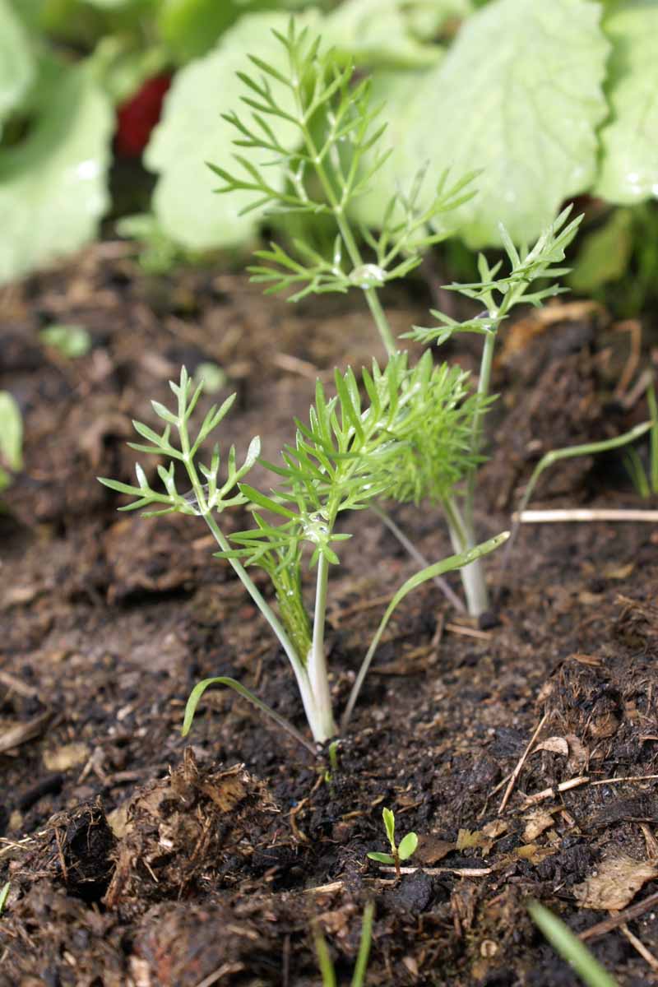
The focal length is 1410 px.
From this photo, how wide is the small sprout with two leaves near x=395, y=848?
9 millimeters.
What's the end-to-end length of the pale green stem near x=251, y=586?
60 millimeters.
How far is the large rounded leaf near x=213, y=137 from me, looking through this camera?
407 millimeters.
